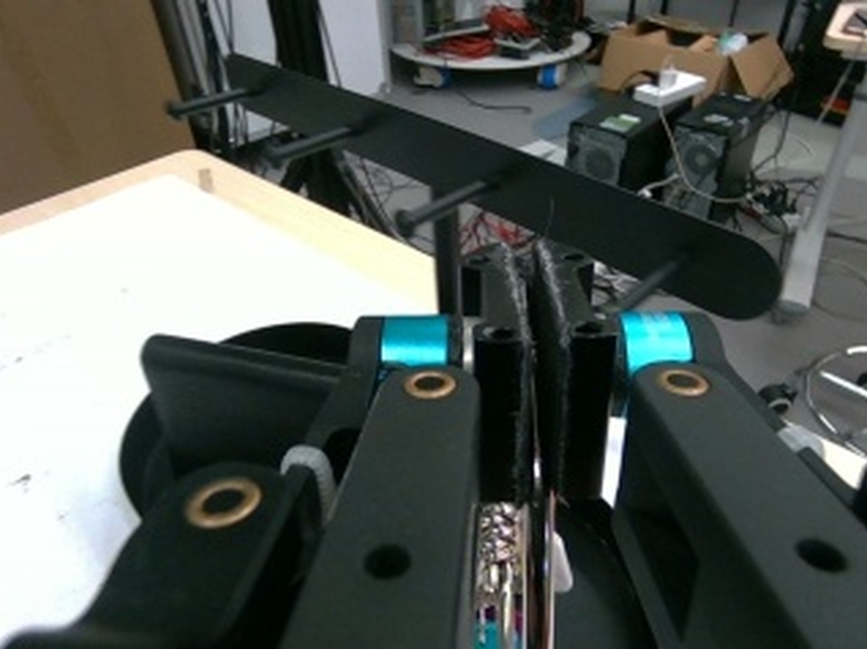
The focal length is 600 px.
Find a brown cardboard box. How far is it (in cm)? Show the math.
Pixel: (661, 39)
Endpoints: (607, 49), (791, 70)
Apparent span = √((791 - 607)² + (70 - 49)²) = 185 px
Physical span ≈ 71.2 cm
Distance = focal length × physical span / apparent span = 600 × 71.2 / 185 = 230.9 cm
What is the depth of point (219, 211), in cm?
55.3
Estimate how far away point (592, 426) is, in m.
0.090
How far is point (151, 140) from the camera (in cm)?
176.8
